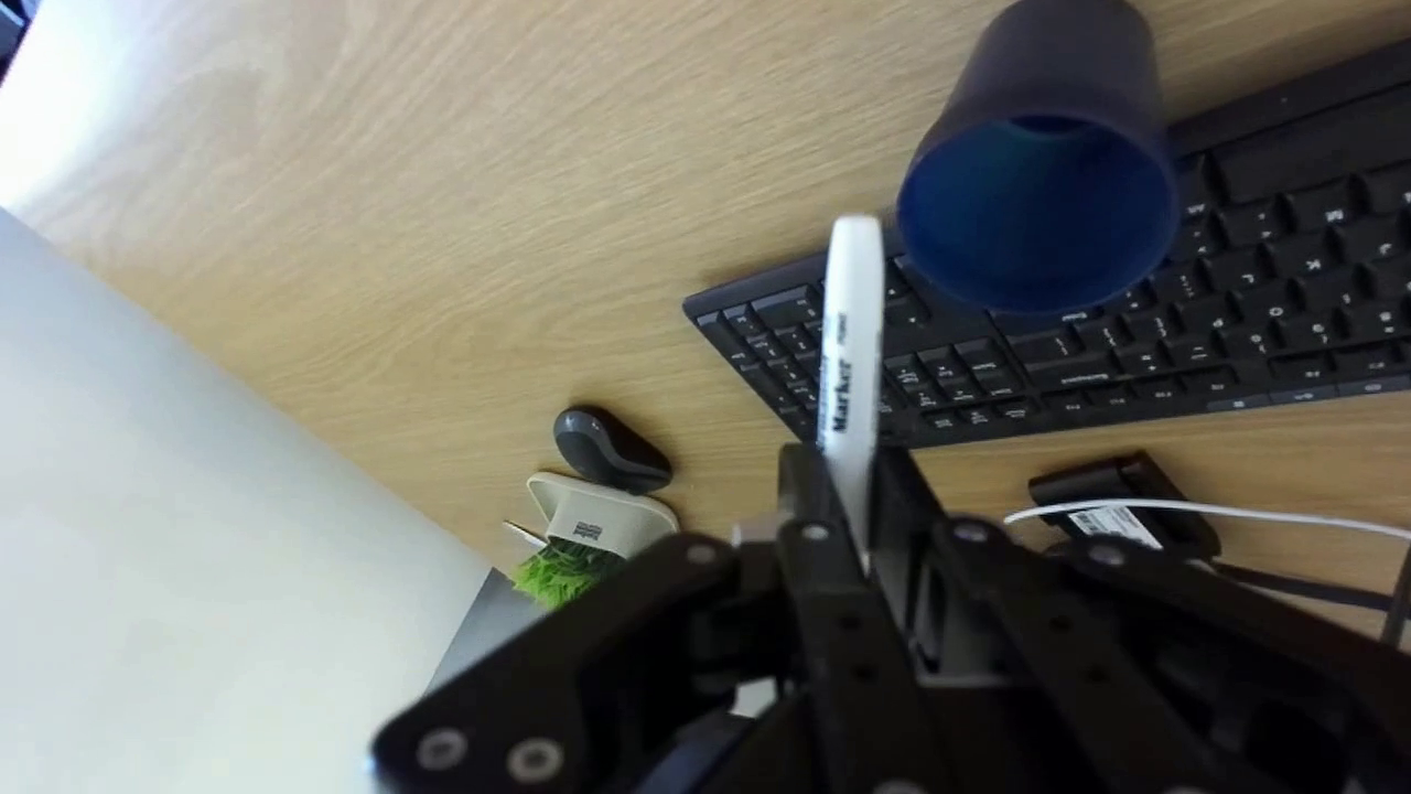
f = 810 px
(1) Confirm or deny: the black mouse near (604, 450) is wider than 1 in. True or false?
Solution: True
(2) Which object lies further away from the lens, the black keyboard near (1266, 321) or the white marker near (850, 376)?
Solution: The black keyboard
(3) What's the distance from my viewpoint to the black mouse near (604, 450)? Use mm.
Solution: 584 mm
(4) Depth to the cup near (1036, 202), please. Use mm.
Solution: 256 mm
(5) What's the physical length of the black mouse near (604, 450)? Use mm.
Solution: 94 mm
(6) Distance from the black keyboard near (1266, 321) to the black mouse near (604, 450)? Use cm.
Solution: 40.2 cm
